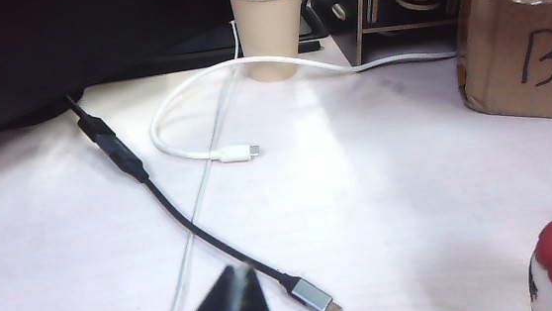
**Question:** Along the gripper's pointing direction, would the box at column 526, row 13 lie beyond a 130 millimeters advance? Yes or no?
**Answer:** Yes

